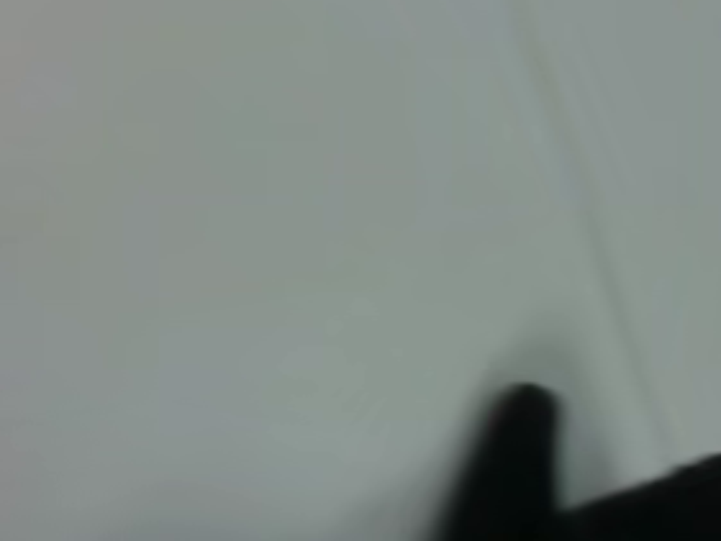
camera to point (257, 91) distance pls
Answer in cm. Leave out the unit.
25.5
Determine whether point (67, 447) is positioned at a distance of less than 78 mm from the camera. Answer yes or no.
No
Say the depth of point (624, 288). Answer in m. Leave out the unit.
0.430
